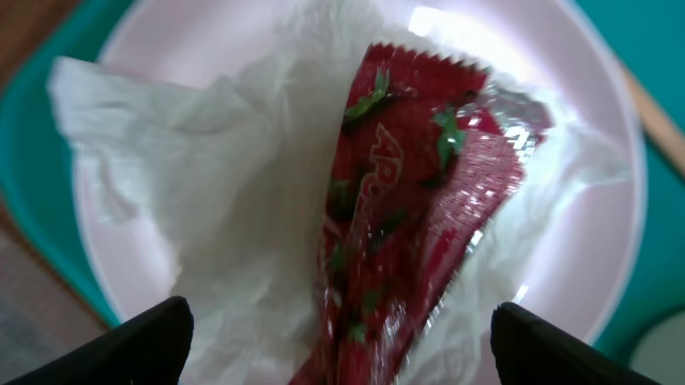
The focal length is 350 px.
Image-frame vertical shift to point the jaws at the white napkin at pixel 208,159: Up
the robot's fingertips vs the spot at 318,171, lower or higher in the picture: Lower
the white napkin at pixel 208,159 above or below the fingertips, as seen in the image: Above
